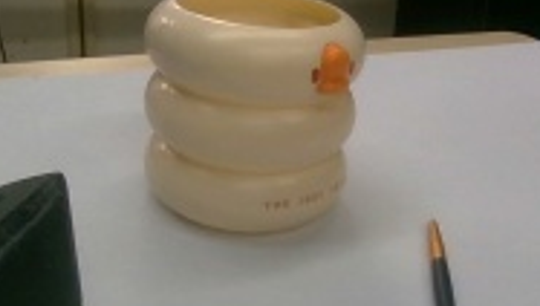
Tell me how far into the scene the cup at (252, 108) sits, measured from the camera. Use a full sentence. The distance from the camera to the cup at (252, 108) is 27.0 cm.
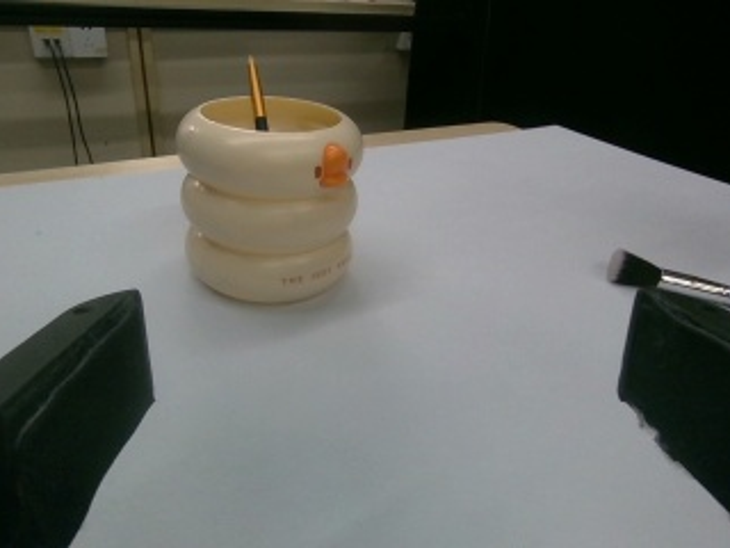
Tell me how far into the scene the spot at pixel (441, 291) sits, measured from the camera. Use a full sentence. The distance from the camera to the spot at pixel (441, 291) is 31.9 cm.
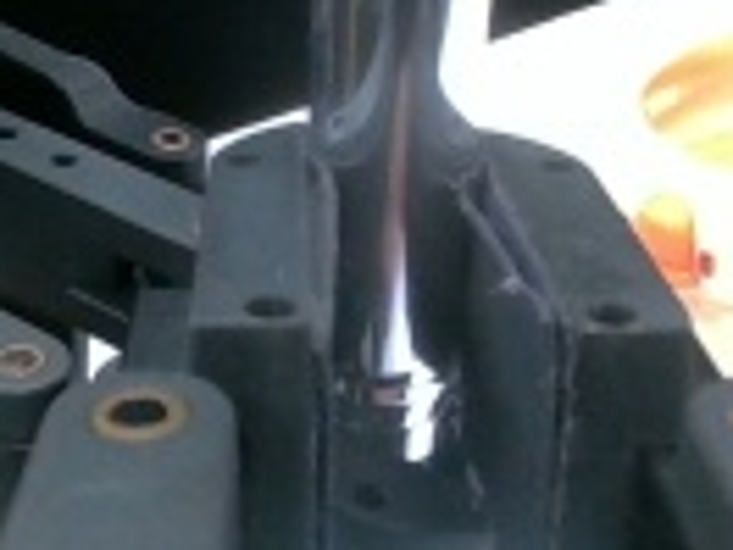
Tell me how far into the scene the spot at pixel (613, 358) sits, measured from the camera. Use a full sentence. The distance from the camera to the spot at pixel (613, 358) is 7.5 cm.
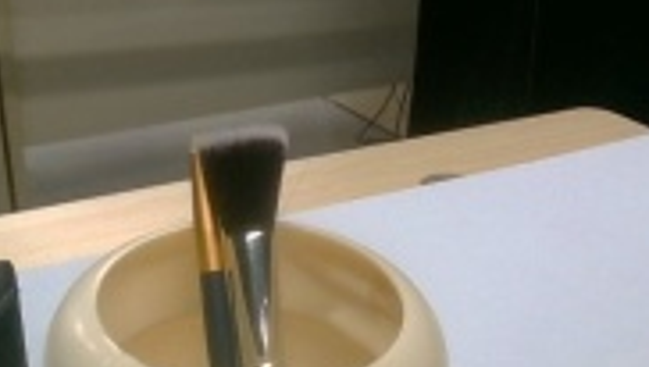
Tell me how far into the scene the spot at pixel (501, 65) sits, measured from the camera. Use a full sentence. The distance from the camera to the spot at pixel (501, 65) is 155.7 cm.
